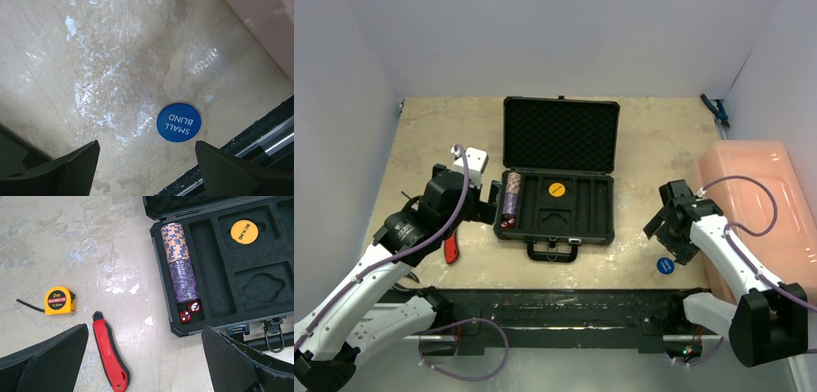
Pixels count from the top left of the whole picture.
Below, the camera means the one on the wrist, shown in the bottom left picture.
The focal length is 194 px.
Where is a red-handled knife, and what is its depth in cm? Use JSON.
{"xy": [110, 360], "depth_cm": 35.2}
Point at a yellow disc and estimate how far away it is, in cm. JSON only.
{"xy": [244, 231], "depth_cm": 34.7}
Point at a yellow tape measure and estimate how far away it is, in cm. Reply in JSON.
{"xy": [57, 300], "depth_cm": 38.2}
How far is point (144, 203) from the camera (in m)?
0.33
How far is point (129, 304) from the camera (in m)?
0.39
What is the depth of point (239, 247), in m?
0.34
